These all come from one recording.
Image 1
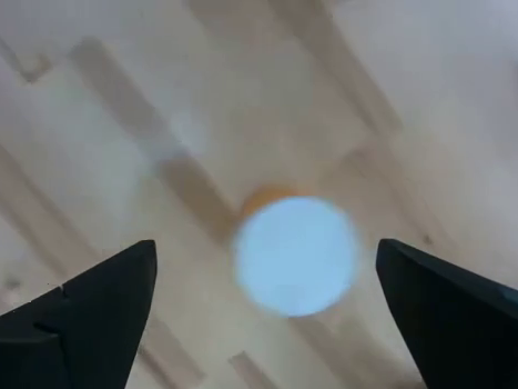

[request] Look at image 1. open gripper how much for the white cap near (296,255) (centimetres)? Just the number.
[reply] 4.9
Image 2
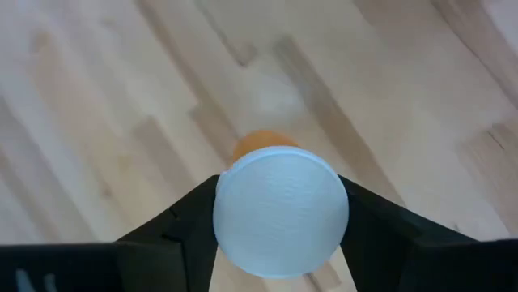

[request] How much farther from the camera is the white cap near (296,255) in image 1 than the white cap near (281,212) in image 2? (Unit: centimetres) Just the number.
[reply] 5.0
